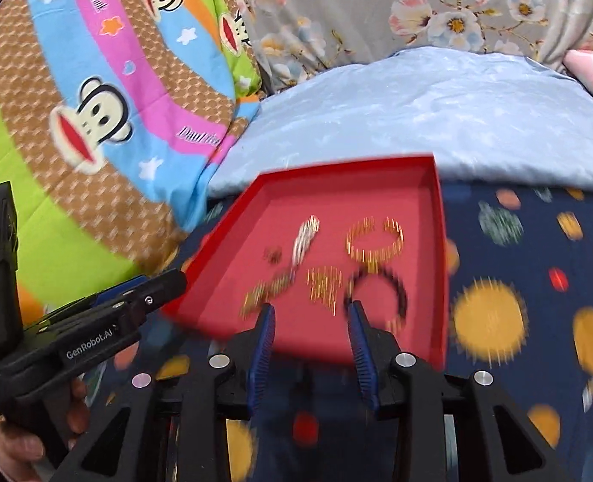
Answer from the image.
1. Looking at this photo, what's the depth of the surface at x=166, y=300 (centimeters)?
15.6 centimeters
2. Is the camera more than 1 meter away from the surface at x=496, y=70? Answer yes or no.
no
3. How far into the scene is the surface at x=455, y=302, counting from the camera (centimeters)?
18.2 centimeters
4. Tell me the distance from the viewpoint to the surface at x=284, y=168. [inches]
14.1 inches
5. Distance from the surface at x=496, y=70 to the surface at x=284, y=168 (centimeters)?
80.4 centimeters
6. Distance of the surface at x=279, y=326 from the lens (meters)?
0.230 meters
